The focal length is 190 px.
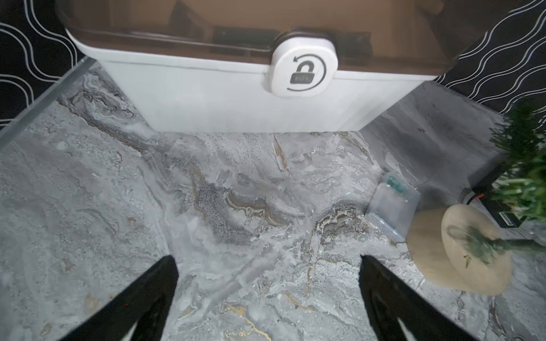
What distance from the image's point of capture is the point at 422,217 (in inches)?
10.04

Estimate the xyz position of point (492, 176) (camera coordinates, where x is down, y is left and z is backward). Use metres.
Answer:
(0.024, -0.385, -0.329)

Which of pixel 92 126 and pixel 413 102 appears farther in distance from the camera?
pixel 413 102

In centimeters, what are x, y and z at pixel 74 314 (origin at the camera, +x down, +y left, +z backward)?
(13.4, 18.1, -17.8)

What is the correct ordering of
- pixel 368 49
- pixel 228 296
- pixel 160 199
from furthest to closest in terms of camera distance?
pixel 160 199, pixel 228 296, pixel 368 49

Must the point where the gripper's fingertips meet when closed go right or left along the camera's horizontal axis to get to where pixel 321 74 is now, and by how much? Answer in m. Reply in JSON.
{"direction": "right", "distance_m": 0.041}

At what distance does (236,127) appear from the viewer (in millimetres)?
246

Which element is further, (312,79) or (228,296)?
(228,296)

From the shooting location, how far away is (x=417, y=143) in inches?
13.10

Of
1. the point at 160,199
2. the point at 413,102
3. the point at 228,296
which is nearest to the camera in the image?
the point at 228,296

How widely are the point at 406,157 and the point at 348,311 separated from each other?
0.24 m

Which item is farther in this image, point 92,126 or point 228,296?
point 92,126

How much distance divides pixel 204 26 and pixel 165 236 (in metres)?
0.20

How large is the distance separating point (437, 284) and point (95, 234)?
1.358 ft

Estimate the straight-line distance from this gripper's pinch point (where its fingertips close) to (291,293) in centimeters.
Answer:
15.3

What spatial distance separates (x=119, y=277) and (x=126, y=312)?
175 millimetres

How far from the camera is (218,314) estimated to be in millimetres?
198

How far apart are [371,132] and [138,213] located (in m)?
0.35

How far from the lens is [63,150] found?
225mm

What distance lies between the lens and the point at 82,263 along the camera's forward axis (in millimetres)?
192

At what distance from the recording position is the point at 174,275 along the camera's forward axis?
9.8cm

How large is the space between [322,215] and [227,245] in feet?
0.41

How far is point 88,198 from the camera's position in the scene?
0.21 meters

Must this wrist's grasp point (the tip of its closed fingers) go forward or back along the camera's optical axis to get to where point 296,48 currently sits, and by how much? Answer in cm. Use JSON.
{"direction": "forward", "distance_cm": 3.4}

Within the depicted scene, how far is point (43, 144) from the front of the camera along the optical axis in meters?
0.22

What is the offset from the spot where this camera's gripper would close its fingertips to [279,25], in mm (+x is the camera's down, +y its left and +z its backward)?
(-134, -7, -30)

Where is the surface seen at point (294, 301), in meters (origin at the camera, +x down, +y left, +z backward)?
(0.147, -0.028, -0.214)
